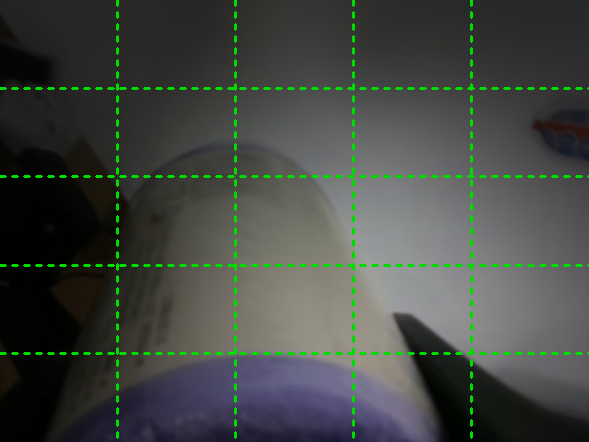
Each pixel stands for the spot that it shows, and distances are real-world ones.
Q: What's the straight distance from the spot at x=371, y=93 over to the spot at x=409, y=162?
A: Around 6.0 centimetres
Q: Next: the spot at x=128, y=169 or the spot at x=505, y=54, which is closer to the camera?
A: The spot at x=505, y=54
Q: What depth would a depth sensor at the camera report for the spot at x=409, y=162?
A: Around 39.7 centimetres
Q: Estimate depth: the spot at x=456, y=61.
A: Around 38.4 centimetres
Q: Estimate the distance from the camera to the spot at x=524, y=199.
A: Around 35.8 centimetres
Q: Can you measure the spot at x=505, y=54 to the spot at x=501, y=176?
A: Around 7.9 centimetres
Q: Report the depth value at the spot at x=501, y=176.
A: Around 36.6 centimetres
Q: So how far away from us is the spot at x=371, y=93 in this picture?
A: Around 41.3 centimetres
